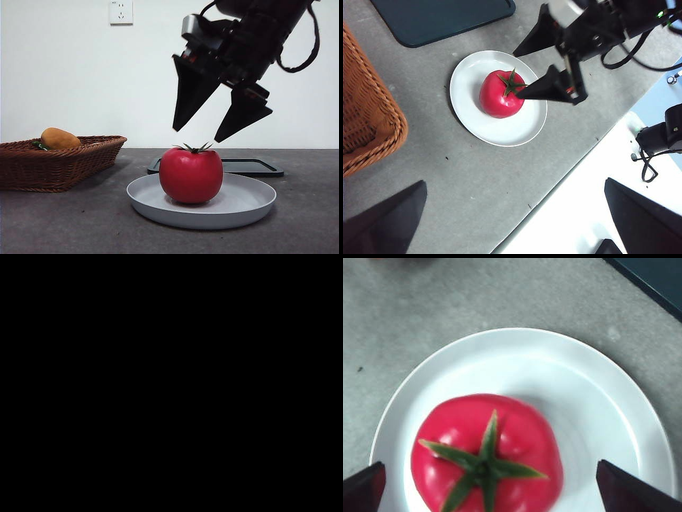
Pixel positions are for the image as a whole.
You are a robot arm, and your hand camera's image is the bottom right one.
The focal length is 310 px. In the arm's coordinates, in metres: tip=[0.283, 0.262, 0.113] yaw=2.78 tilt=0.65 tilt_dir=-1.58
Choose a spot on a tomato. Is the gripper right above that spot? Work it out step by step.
Tomato: at (487, 466)
Where the gripper would land: (503, 470)
Offset right in the image ≈ -0.007 m
Offset up in the image ≈ 0.003 m
Image right, in the arm's axes = (cos(yaw), sin(yaw)) = (cos(2.78), sin(2.78)) = (-0.935, 0.354)
Image up, in the arm's axes = (-sin(yaw), cos(yaw)) = (-0.354, -0.935)
Move = offset right × image right + offset up × image up = -0.007 × (-0.935, 0.354) + 0.003 × (-0.354, -0.935) = (0.005, -0.005) m
Target = tip + move = (0.283, 0.262) + (0.005, -0.005) = (0.288, 0.257) m
Distance to move = √(0.005² + (-0.005)²) = 0.007 m
Lined up (within 0.02 m)? 0.007 < 0.02, so yes
